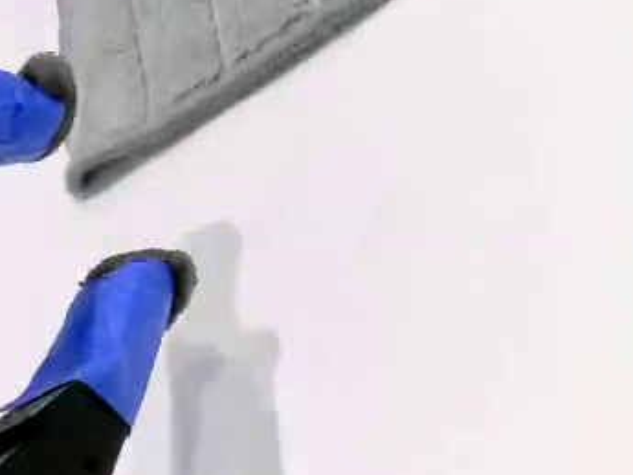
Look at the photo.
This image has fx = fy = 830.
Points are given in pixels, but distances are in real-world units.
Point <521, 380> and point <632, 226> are three centimetres apart.
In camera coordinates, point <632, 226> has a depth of twelve centimetres.
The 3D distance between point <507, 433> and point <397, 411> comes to two centimetres.
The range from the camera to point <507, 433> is twelve centimetres.
